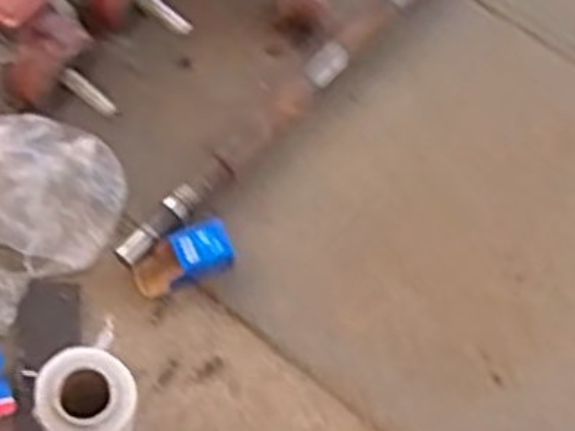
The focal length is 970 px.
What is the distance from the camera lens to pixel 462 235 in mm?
1679

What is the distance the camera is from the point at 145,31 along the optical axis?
1747mm

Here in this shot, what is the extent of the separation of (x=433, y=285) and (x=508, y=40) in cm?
45.3

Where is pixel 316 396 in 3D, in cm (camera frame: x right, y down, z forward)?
(4.6, 28.8, 153.7)

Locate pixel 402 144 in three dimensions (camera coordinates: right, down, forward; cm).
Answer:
(19.8, -12.1, 173.1)

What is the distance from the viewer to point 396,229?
168.0cm

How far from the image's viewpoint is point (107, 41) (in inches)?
69.26

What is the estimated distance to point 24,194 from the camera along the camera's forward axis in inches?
62.59

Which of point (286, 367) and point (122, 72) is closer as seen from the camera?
point (286, 367)

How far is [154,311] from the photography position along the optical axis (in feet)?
5.143

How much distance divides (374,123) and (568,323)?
18.46 inches

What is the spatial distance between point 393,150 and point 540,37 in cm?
32.7

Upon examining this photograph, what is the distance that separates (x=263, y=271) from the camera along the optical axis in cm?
162.0

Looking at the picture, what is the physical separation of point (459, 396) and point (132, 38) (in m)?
0.836

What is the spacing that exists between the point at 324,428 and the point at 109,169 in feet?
1.831

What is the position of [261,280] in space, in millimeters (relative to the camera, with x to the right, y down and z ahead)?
(-43, 109, 1614)

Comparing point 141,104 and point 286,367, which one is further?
point 141,104

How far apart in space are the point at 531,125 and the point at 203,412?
0.759 metres

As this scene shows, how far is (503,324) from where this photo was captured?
162.2cm

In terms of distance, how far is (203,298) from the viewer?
1572 mm
